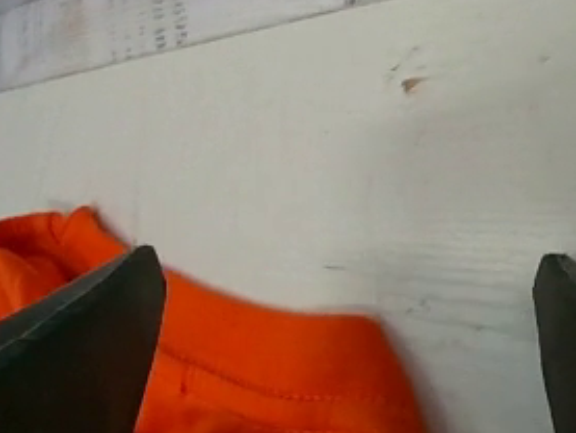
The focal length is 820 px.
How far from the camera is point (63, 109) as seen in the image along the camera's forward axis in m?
0.345

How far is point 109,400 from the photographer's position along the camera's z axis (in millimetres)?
126

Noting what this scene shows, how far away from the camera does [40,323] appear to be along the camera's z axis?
11.1 cm

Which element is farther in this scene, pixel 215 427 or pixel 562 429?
pixel 215 427

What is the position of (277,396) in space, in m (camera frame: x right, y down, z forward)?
(-0.002, 0.044, 0.201)

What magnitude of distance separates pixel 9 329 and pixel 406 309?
9.2 cm

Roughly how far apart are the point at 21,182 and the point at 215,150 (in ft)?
0.529

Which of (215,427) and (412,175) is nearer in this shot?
(412,175)

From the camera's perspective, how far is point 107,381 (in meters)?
0.125

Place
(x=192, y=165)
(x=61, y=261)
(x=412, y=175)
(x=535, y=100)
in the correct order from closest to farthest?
(x=535, y=100) → (x=412, y=175) → (x=192, y=165) → (x=61, y=261)

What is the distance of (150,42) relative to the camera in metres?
0.298

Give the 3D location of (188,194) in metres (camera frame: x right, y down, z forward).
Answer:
(-0.030, -0.007, 0.257)

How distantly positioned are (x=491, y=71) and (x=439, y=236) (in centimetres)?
3.6

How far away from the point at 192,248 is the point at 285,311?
0.173 ft

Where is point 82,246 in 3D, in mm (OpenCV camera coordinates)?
(-72, 10, 300)

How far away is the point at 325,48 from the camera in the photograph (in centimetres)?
20.8

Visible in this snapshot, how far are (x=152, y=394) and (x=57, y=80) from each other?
0.165 m

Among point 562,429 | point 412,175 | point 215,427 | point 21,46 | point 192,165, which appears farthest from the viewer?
point 21,46

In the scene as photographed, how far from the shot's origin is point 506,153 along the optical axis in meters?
0.158

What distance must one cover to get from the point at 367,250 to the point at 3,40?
0.323 m

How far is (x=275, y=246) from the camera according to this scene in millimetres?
218

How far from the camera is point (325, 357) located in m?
0.191
